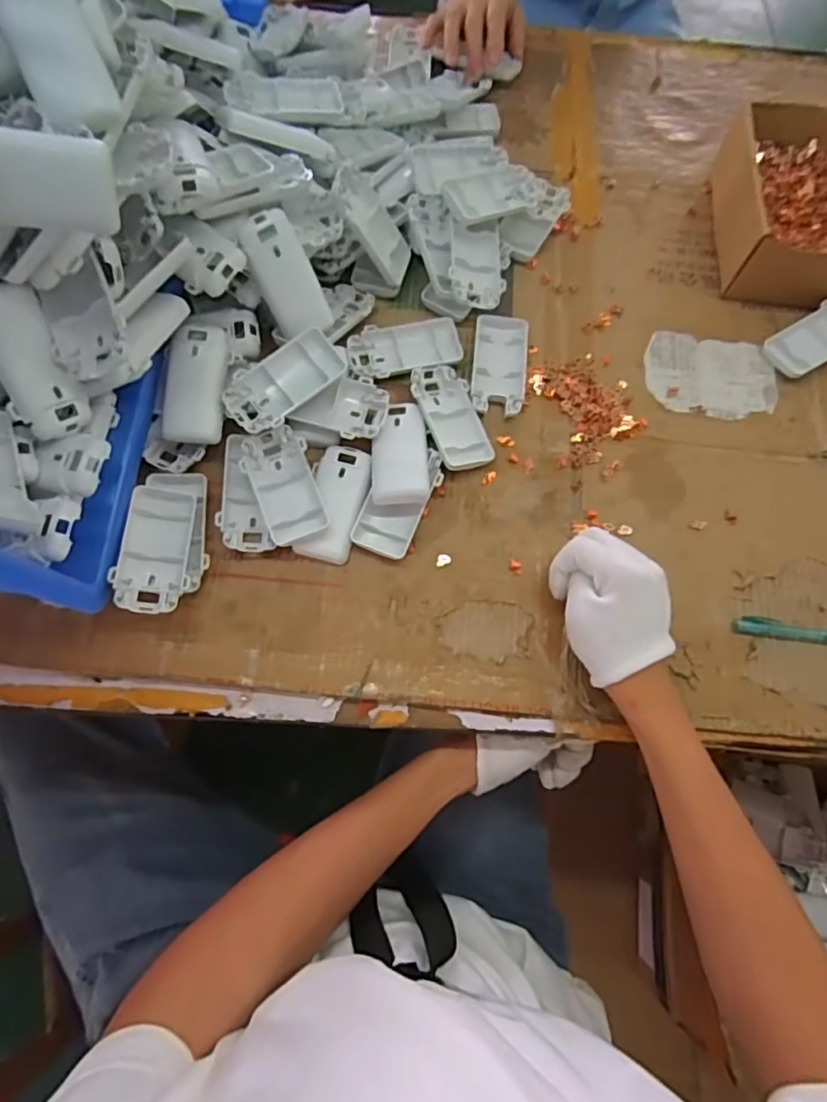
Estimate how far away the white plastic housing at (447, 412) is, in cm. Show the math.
Endpoints: (429, 367), (475, 468)
Actual size ≈ 9.3 cm
Size in the image = sqrt((475 - 429)^2 + (468 - 367)^2) = 111 px
Focal length ≈ 600 px
Depth = focal length * actual size / size in the image = 600 * 9.3 / 111 = 50.3 cm
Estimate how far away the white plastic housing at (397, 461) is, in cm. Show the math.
Endpoints: (399, 404), (401, 505)
Actual size ≈ 8.2 cm
Size in the image = sqrt((401 - 399)^2 + (505 - 404)^2) = 101 px
Depth = focal length * actual size / size in the image = 600 * 8.2 / 101 = 48.7 cm
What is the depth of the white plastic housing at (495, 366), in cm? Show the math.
Endpoints: (513, 318), (506, 417)
Actual size ≈ 8.7 cm
Size in the image = sqrt((513 - 506)^2 + (417 - 318)^2) = 99 px
Depth = focal length * actual size / size in the image = 600 * 8.7 / 99 = 52.7 cm
